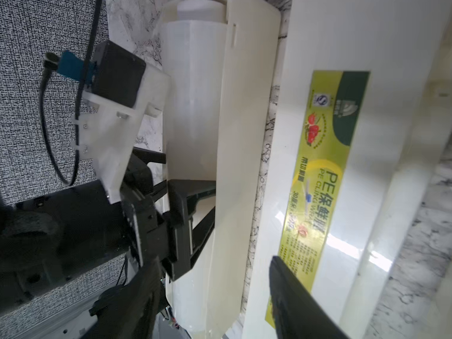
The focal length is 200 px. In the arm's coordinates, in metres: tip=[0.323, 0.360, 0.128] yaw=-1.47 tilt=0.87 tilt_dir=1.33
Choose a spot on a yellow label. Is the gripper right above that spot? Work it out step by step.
Yellow label: pixel (335, 97)
Spot straight below the gripper: (302, 212)
Offset right in the image ~ 0.015 m
Offset up in the image ~ 0.078 m
Image right, in the arm's axes = (cos(yaw), sin(yaw)) = (cos(-1.47), sin(-1.47)) = (0.101, -0.995)
Image up, in the arm's axes = (-sin(yaw), cos(yaw)) = (0.995, 0.101)
Move = offset right * image right + offset up * image up = 0.015 * (0.101, -0.995) + 0.078 * (0.995, 0.101) = (0.079, -0.007) m
New position = tip + move = (0.323, 0.360) + (0.079, -0.007) = (0.402, 0.353) m
Length of the move = sqrt(0.079**2 + (-0.007)**2) = 0.079 m
Lined up (within 0.02 m)? 0.079 >= 0.02, so no
